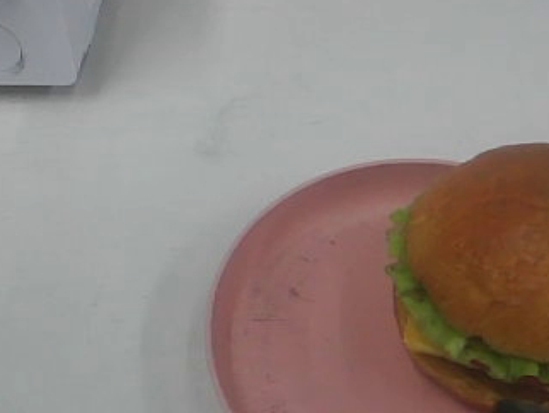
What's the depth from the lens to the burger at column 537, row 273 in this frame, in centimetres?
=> Approximately 32.7 cm.
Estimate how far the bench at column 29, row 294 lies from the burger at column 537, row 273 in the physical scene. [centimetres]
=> Just about 25.1 cm.
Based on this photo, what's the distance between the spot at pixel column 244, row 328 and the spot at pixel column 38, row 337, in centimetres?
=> Around 10.3 cm, point to point.
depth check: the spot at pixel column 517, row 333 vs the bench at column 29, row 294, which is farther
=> My answer is the bench at column 29, row 294.
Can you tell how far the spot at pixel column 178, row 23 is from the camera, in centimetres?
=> The spot at pixel column 178, row 23 sits about 59.0 cm away.
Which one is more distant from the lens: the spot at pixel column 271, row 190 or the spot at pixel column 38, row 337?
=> the spot at pixel column 271, row 190
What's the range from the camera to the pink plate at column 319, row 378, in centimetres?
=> I'd say 39.5 cm.
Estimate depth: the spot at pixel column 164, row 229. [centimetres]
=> Around 46.4 cm.
